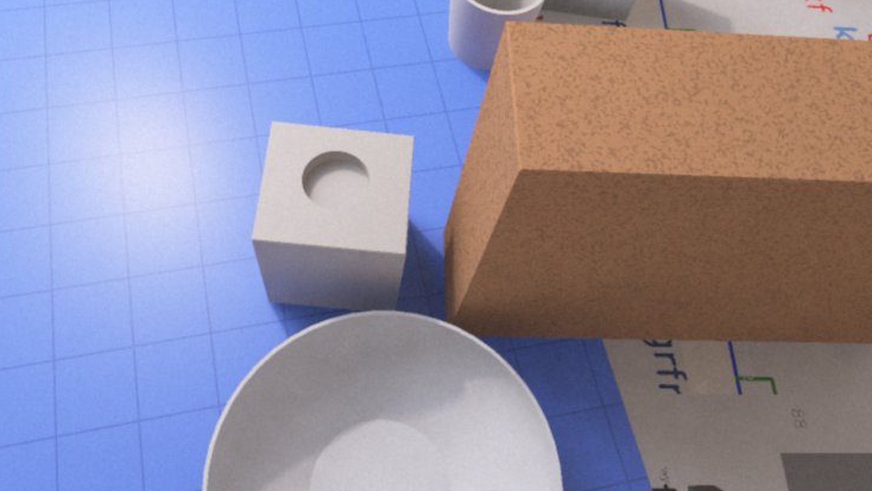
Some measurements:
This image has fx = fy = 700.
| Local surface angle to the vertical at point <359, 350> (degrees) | 42 |
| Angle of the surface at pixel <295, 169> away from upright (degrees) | 89 |
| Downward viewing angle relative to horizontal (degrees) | 64 |
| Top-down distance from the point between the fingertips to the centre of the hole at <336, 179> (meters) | 0.146 |
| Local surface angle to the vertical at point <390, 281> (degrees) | 0 |
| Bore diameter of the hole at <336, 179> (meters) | 0.030 |
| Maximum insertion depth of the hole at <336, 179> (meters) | 0.007 |
